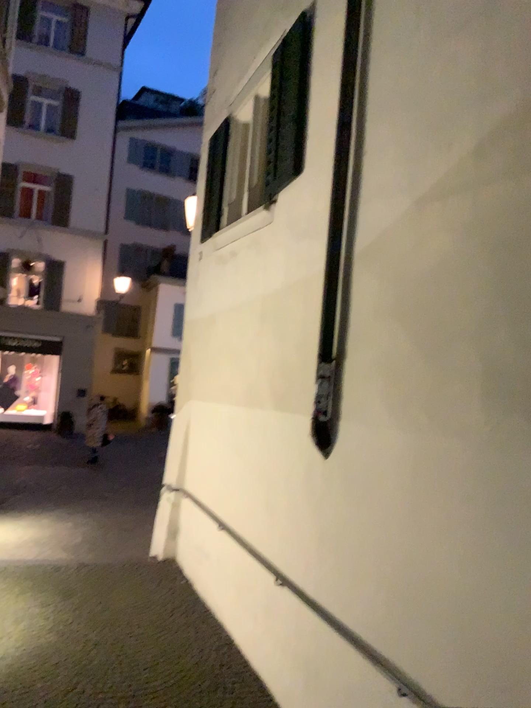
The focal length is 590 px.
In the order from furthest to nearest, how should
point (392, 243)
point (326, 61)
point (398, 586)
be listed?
point (326, 61) → point (392, 243) → point (398, 586)

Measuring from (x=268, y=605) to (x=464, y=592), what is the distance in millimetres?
2170

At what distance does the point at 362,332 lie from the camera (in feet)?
11.2

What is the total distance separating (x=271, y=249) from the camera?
493cm

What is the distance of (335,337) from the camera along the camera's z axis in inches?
141

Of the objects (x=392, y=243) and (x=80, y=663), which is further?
(x=80, y=663)

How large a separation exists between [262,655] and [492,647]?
8.09 feet

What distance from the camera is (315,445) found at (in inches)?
146

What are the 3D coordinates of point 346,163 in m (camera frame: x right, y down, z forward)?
(0.50, -1.12, 3.62)

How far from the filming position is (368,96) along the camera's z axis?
357cm

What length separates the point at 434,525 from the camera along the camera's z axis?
263 centimetres

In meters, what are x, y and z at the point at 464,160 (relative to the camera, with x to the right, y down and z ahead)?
(0.90, -0.84, 2.66)

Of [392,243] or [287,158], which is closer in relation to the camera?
[392,243]

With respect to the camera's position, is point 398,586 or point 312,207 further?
point 312,207

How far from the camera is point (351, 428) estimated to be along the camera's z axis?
3.43 m

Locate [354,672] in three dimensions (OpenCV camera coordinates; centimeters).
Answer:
(47, 171, 310)

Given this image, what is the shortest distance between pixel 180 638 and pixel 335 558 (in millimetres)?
2212

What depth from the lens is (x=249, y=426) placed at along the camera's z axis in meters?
5.00

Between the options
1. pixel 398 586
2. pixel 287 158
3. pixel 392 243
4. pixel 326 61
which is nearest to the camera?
pixel 398 586

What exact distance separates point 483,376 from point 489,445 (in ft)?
0.93

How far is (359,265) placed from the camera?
3504 millimetres

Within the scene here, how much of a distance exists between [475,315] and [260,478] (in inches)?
103

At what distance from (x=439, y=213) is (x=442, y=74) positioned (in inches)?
27.2
